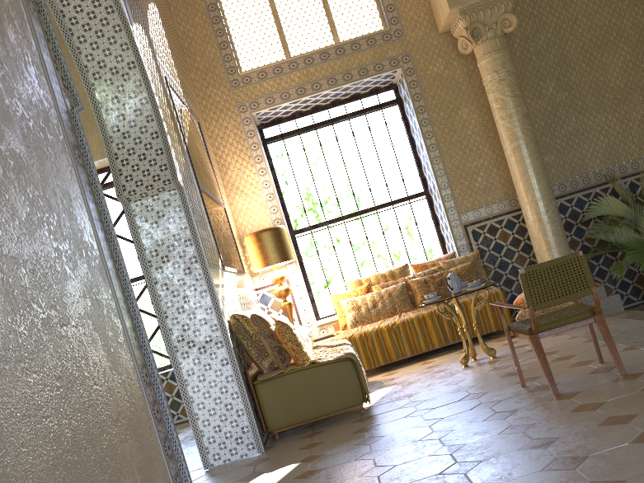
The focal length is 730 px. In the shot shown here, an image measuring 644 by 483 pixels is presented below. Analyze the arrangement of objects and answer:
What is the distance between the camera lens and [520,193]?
12449 millimetres

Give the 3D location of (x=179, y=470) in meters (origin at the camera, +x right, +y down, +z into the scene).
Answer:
(-0.91, 1.46, 4.56)

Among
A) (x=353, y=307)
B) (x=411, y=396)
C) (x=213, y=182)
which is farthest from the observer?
(x=353, y=307)

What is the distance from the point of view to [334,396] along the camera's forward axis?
8.40m

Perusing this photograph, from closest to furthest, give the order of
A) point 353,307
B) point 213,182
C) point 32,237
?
point 32,237 → point 213,182 → point 353,307

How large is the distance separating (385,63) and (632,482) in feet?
34.3

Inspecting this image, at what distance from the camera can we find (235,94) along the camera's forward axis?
13.4 metres

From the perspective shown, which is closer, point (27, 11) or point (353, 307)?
point (27, 11)

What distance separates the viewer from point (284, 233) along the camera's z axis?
12.2 m

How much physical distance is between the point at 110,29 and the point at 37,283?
17.8ft

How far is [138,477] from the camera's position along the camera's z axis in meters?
3.77

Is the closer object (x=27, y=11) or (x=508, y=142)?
(x=27, y=11)

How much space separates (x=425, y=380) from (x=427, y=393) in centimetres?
101

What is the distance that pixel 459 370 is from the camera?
31.5 feet

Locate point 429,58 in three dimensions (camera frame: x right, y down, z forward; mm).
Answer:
(1926, -3278, 13384)

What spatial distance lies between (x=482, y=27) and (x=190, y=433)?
8.19 metres

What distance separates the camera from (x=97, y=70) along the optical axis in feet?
26.8

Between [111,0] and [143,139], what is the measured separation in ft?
4.75

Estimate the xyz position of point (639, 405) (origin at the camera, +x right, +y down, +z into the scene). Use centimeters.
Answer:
(241, 125, 545)

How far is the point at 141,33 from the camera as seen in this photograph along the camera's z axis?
894 cm

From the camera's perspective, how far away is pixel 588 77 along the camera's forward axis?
1333cm

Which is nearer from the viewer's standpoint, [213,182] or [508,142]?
[213,182]

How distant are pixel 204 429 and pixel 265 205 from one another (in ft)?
19.3
